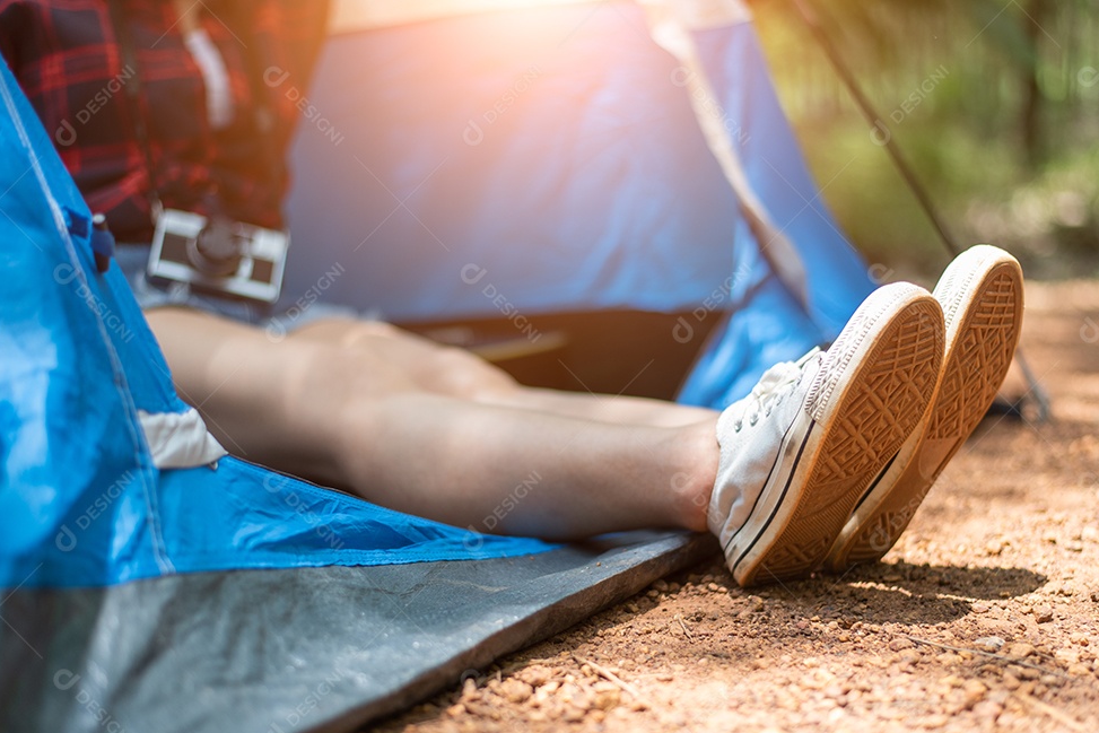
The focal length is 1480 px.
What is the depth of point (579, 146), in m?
1.759
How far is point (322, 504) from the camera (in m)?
1.070
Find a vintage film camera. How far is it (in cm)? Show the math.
Pixel: (219, 255)
Edge pixels: (153, 241), (282, 270)
Size in pixels = √((282 − 153)² + (270 − 241)²) = 132 px
Actual size ≈ 12.7 cm
Distance from the camera = focal length × actual size / size in pixels = 1480 × 12.7 / 132 = 142.4 cm
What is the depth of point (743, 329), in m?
1.493
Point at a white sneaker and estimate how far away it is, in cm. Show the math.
Pixel: (953, 402)
Edge pixels: (865, 561), (1012, 256)
Size in pixels = √((1012 − 865)² + (561 − 256)²) = 339 px
Actual size ≈ 25.0 cm
Distance from the camera = focal length × actual size / size in pixels = 1480 × 25.0 / 339 = 109.1 cm
